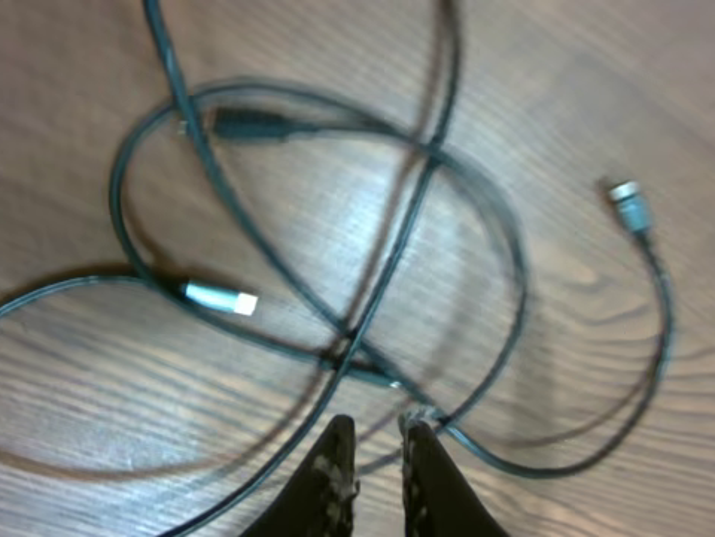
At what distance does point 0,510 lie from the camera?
205mm

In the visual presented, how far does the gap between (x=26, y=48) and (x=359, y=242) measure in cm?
13.7

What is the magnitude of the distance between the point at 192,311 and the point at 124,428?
59mm

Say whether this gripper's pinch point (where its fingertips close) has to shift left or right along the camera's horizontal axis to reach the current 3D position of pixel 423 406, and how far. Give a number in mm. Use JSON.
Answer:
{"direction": "right", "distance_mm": 28}

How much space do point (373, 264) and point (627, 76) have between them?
149 mm

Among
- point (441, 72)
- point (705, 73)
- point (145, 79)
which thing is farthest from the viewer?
point (705, 73)

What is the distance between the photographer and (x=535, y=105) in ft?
0.696

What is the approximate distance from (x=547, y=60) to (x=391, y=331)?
0.459 feet

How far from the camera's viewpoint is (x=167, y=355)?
0.205 meters

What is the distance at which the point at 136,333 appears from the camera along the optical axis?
0.200m

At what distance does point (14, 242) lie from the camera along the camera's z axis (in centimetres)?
18.4

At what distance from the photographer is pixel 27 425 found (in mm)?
199

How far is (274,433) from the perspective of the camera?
22.2 centimetres

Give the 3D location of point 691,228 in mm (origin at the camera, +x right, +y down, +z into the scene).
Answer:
(178, -21, 246)

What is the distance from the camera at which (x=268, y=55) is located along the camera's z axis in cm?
18.7

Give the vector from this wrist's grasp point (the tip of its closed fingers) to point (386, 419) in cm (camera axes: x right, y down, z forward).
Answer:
(1.0, 3.9, 13.8)

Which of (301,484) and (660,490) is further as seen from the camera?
(660,490)

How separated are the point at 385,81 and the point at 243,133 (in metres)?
0.061

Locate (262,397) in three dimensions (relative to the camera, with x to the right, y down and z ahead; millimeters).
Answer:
(-42, 57, 217)

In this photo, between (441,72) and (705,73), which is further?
(705,73)

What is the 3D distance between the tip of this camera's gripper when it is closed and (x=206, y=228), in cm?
13.0

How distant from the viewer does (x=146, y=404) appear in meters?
0.207

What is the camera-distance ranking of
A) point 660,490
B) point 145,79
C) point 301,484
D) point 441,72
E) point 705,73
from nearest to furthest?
point 301,484 < point 145,79 < point 441,72 < point 705,73 < point 660,490

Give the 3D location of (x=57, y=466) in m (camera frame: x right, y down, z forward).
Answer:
(-0.124, 0.082, 0.205)

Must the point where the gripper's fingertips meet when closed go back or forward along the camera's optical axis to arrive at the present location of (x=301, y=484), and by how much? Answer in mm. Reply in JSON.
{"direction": "back", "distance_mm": 28}

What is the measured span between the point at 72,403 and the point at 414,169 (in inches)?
6.72

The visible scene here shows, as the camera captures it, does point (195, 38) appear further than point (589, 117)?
No
